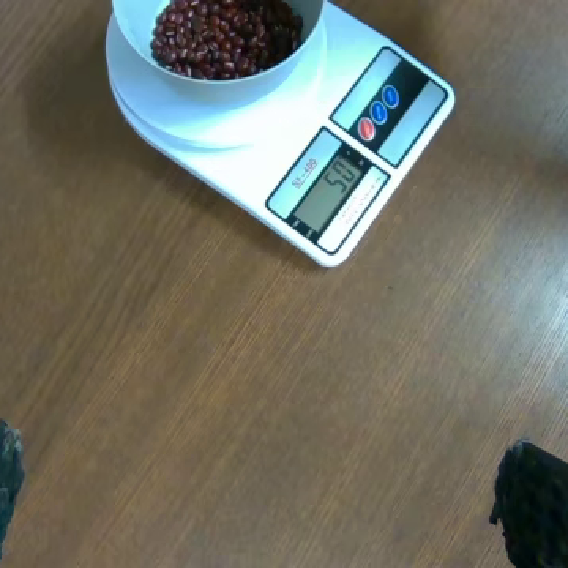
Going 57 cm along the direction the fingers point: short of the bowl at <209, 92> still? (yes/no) no
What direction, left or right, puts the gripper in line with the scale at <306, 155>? right
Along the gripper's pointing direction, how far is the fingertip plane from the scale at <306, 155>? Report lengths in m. about 0.263 m
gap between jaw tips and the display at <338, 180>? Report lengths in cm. about 26.1 cm
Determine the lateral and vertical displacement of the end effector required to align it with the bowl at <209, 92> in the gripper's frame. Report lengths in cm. 3.3 cm left, then 4.3 cm up
